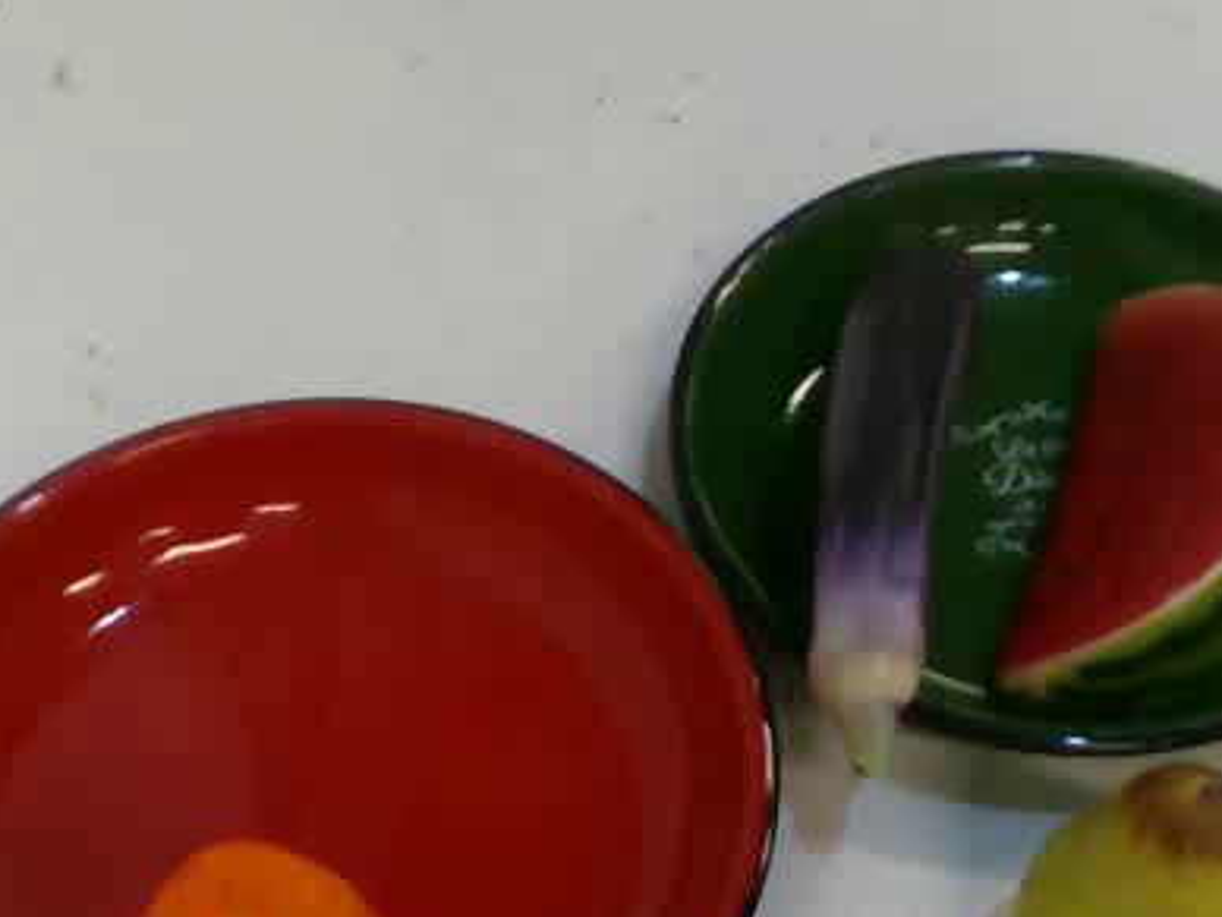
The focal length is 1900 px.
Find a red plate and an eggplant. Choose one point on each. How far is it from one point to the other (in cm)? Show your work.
Red plate: at (395, 641), depth ≈ 54.0 cm
Eggplant: at (911, 322), depth ≈ 54.6 cm
Difference across the image ≈ 17.3 cm
Depth difference = 54.6 - 54.0 = 0.6 cm
Distance = sqrt(difference across the image^2 + depth difference^2) = sqrt(17.3^2 + 0.6^2) = 17.3 cm
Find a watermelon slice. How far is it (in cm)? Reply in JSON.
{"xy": [1198, 452], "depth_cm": 53.1}
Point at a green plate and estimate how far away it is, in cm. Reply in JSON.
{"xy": [1072, 231], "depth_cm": 61.5}
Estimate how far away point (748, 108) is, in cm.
67.1
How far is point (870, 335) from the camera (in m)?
0.545
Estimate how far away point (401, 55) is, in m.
0.687
